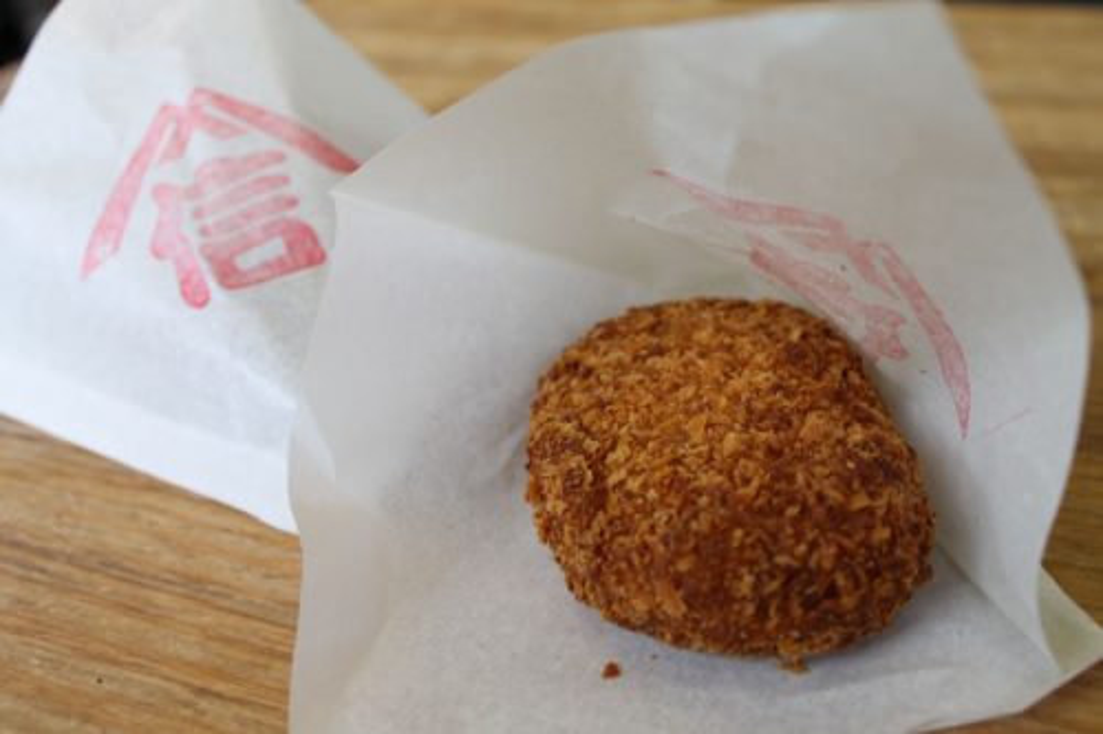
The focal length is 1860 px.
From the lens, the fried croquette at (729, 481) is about 35.1 centimeters away.
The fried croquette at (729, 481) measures 6.8 centimeters across.
